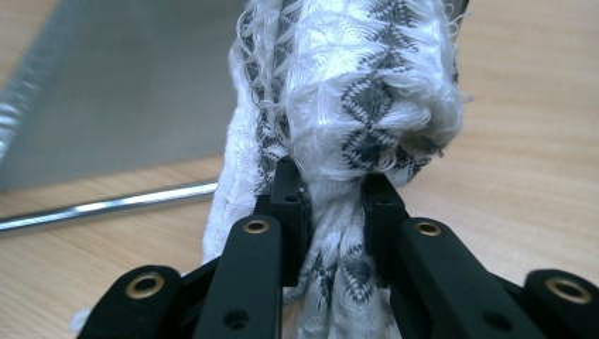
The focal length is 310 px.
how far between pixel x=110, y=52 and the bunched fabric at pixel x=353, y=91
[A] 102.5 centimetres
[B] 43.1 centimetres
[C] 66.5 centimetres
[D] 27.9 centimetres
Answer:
[D] 27.9 centimetres
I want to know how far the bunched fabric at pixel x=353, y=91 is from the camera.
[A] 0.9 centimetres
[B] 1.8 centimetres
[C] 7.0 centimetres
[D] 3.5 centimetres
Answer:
[C] 7.0 centimetres
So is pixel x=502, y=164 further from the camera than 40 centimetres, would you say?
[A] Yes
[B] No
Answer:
[B] No
